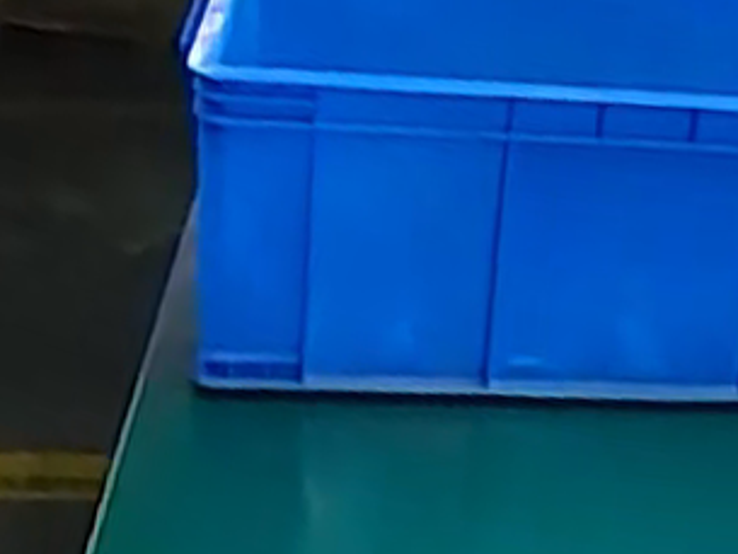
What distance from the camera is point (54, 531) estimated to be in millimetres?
2097

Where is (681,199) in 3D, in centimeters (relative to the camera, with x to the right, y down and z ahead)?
(16.7, -4.1, 83.3)

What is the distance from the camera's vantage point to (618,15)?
3.452ft

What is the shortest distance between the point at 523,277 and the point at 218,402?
17.8 cm

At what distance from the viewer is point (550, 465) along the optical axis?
840mm

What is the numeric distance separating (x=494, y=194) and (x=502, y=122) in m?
0.044

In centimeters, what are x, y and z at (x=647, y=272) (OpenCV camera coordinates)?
(15.3, -0.2, 85.6)

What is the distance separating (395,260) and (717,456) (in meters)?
0.207

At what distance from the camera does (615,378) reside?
0.880 m

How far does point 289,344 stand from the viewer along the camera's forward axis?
2.824ft

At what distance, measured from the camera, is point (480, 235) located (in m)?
0.840

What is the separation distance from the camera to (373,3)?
115.0 centimetres

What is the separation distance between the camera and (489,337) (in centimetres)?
86.0

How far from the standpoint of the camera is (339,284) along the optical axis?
85.2 cm

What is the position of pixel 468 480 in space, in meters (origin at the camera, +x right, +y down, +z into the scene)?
(0.052, 0.106, 0.827)

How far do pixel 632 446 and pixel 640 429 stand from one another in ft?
0.046

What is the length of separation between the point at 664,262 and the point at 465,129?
141mm

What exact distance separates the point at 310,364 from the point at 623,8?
0.357 meters
